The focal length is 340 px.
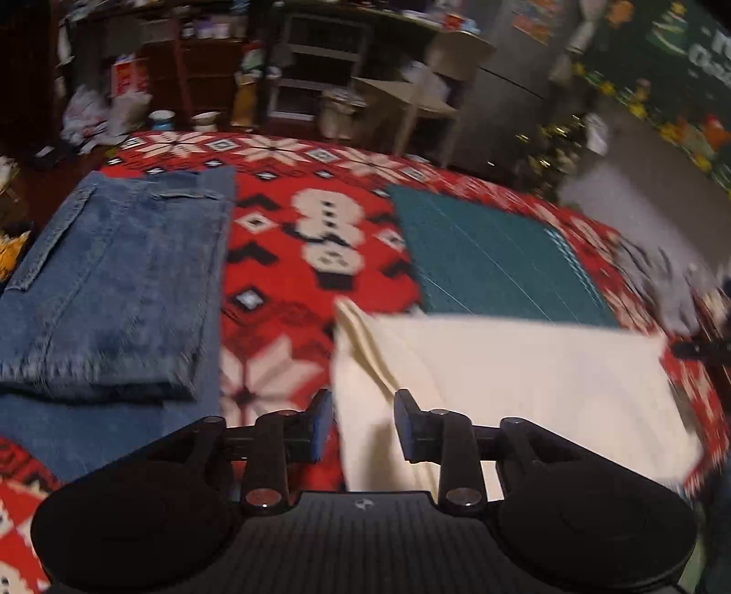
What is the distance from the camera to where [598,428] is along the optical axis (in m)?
0.228

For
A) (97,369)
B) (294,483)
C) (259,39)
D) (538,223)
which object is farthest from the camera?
(259,39)

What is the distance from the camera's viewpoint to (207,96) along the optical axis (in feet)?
4.217

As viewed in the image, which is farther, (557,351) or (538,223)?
(538,223)

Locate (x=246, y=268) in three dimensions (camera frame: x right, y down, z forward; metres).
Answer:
(-0.090, -0.038, 0.246)

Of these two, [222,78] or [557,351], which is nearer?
[557,351]

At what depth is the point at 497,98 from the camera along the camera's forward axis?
1.387 meters

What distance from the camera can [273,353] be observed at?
0.208m

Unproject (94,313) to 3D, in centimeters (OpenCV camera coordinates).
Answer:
(-15.2, -0.3, 14.7)

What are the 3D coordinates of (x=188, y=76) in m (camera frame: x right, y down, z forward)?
(-0.851, -1.172, 1.166)

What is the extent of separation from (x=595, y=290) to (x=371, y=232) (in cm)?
32.6

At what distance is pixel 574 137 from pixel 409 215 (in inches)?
60.66

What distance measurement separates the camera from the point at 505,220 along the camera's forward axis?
1.398 ft

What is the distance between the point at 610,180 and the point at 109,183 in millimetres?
1761

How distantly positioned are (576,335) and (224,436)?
0.334 m

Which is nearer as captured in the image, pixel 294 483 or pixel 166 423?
pixel 166 423

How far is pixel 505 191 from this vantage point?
50.6cm

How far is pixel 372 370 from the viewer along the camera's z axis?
20.2 centimetres

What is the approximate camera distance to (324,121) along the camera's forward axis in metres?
1.559

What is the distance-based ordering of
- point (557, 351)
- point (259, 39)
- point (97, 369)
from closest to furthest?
point (97, 369) → point (557, 351) → point (259, 39)

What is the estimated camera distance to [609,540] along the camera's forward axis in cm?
3.8

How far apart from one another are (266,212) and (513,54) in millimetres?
1702

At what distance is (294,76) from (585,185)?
5.354ft
